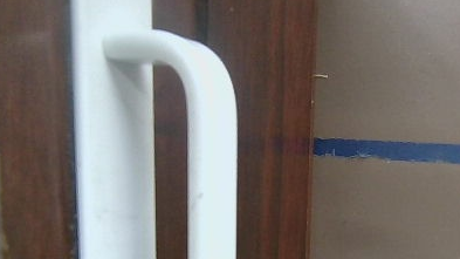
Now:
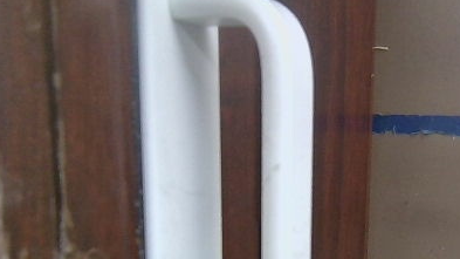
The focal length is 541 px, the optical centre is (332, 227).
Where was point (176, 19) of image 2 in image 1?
[109, 59]
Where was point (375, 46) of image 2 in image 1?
[315, 74]
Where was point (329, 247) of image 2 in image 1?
out of view
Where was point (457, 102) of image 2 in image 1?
[391, 128]
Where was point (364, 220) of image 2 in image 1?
[305, 238]
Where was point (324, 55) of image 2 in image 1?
[262, 85]
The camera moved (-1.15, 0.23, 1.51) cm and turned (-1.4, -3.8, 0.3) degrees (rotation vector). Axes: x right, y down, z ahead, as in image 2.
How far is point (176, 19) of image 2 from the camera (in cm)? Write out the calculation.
Same point in image 1: (109, 59)
Lens distortion: small
Corrected for the turn = (109, 59) rotated by (1.4, 3.8, -0.3) degrees = (147, 50)
Parallax in y = 50 - 19 = 31 px
Pixels from centre = 50 - 227 = -177 px
Depth = (focal length * move down - pixels from centre * move ahead) / parallax = (541 * 0.23 - (-177) * 1.51) / 31 = (124.43 - (-267.27)) / 31 = 391.7 / 31 = 12.6 cm
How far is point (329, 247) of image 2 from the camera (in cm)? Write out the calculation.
Same point in image 1: out of view, so can't triangulate
Depth by eye ~ 23.2 cm
